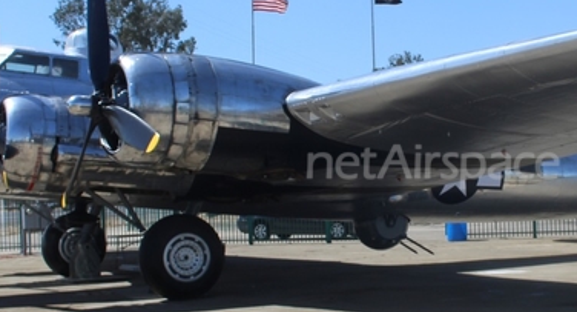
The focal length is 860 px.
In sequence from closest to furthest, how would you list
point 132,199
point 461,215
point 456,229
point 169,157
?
point 169,157 < point 132,199 < point 461,215 < point 456,229

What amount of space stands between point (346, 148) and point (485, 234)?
705 inches

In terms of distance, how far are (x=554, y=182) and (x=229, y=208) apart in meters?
5.93

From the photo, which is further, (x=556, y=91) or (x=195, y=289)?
(x=195, y=289)

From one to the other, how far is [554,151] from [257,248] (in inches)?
472

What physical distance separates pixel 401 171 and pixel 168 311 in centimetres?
307

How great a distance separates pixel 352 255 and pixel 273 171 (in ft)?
27.0

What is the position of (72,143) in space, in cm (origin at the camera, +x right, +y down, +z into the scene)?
(-228, -13, 982)

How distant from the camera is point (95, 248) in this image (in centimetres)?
1231

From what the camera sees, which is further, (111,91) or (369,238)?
(369,238)

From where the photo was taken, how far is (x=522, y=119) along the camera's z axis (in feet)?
26.6

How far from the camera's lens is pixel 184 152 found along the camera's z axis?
8.64 m

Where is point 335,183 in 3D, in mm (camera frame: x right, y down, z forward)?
(557, 325, 10132)

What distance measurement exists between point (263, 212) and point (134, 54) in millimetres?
3296

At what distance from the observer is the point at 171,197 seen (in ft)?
34.0

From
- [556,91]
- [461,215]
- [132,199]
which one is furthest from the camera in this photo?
[461,215]

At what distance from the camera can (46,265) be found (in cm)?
1568

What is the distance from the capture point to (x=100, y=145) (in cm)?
961

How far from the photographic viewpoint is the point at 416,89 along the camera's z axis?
745 cm

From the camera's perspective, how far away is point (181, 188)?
9.88 meters

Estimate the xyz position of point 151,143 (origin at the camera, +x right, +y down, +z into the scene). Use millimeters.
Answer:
(-1252, -112, 8360)

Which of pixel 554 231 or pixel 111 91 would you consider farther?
pixel 554 231

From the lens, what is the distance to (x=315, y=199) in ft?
36.0
